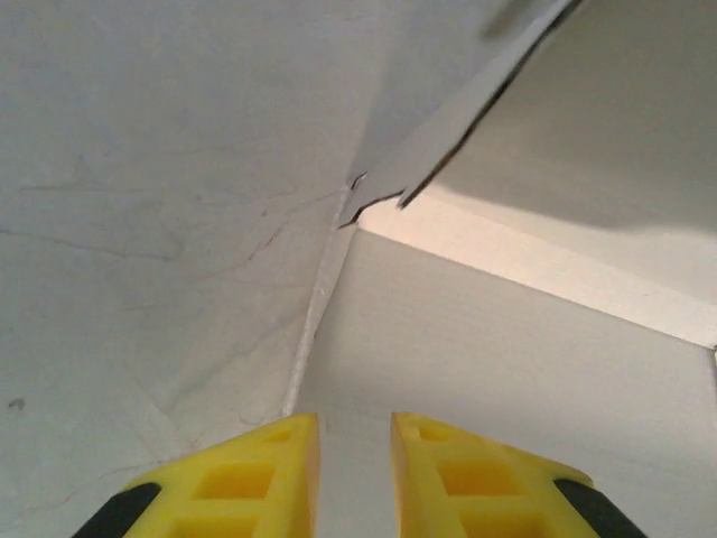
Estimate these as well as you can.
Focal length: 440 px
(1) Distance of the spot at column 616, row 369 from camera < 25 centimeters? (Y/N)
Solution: Y
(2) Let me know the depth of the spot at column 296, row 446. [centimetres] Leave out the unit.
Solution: 7.4
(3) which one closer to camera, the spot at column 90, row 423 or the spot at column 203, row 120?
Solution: spot at column 90, row 423
